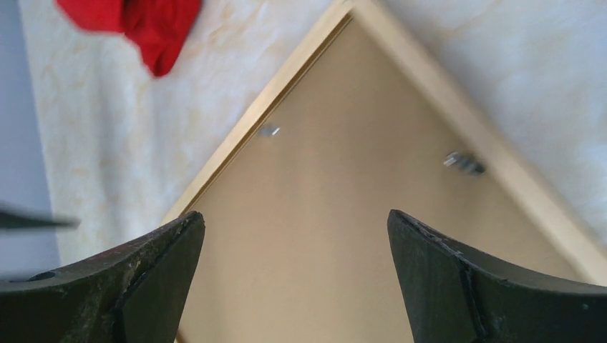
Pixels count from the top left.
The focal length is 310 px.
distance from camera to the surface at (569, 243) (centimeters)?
17.6
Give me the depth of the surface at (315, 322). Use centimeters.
28.6
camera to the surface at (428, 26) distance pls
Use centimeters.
20.2
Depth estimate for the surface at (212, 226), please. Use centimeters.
34.8
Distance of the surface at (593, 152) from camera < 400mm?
yes
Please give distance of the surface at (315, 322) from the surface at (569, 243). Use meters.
0.205
